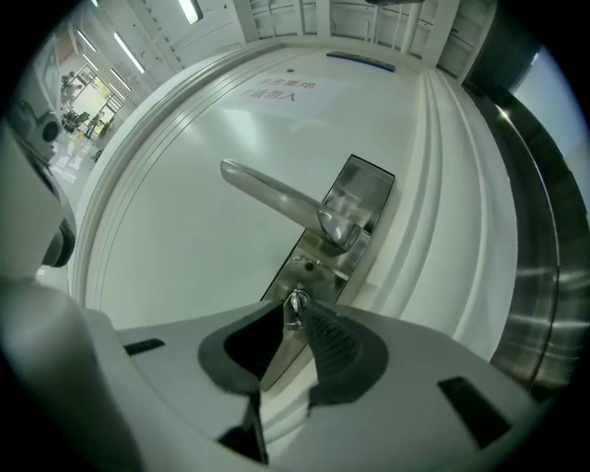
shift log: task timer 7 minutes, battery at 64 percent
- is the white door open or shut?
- it looks shut
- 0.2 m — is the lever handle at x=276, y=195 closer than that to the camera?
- yes
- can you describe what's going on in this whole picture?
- a gripper with dark padded fingertips is reaching toward a shiny metal plate with a lever on it, on a big white panel that looks like a door. the view is round and warped like a fisheye lens. a bright indoor space with ceiling lights shows in the background.
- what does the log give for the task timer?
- the task timer is 7 minutes.
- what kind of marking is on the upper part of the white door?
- there's some faint reddish lettering on it.
